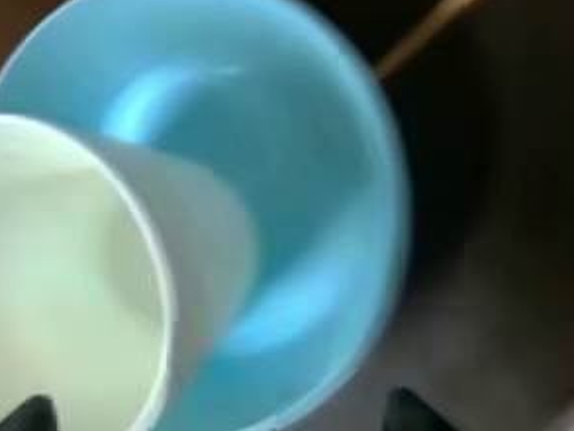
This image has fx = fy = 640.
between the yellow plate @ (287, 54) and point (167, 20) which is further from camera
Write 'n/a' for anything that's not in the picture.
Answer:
n/a
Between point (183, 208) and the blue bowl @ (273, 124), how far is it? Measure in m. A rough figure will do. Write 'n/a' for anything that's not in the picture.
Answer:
0.06
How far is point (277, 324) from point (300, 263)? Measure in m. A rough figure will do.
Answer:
0.02
